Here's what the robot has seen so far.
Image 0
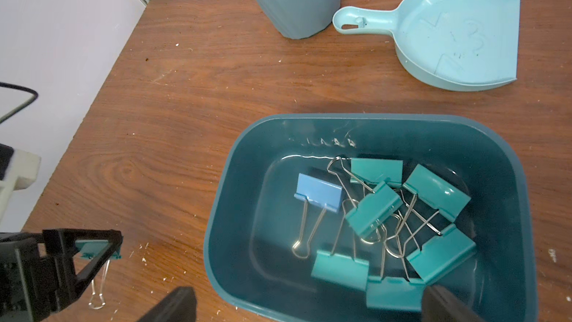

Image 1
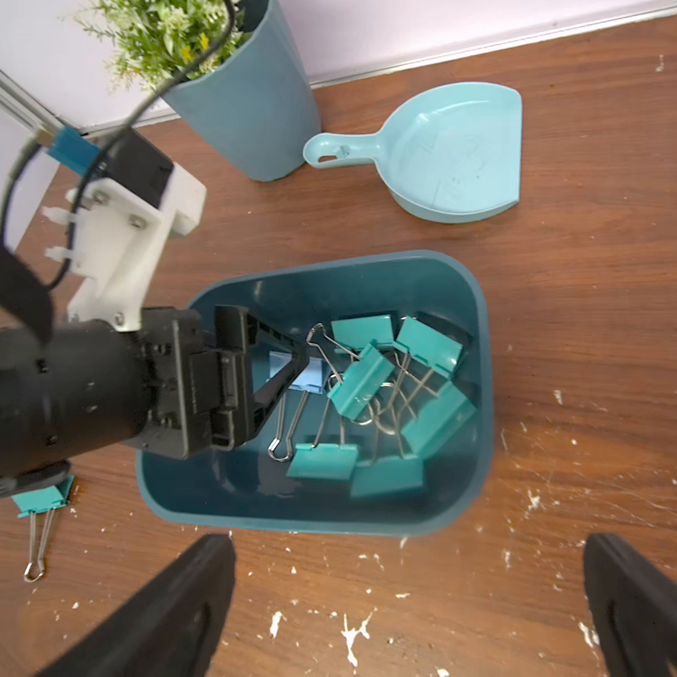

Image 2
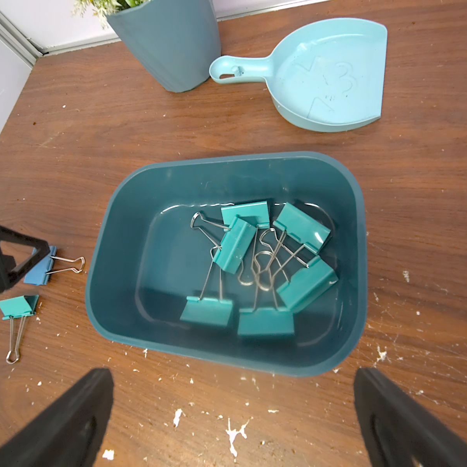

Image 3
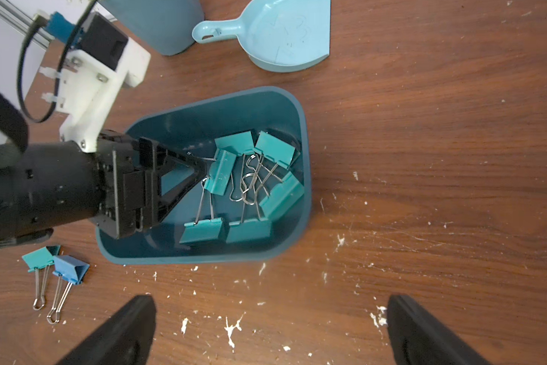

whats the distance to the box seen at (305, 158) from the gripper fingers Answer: 0.153 metres.
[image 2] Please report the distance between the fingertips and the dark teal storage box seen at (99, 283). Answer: 0.208 metres.
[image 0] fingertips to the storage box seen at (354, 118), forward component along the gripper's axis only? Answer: 0.153 metres.
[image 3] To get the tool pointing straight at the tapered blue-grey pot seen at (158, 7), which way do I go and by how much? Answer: Left 0.144 metres, then up 0.117 metres.
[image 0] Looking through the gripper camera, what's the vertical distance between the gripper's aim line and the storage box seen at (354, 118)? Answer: Up 0.020 metres.
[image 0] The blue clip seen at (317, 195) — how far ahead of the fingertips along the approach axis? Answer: 0.158 metres.
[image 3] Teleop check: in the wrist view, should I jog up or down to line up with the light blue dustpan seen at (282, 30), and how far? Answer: Up 0.089 metres.
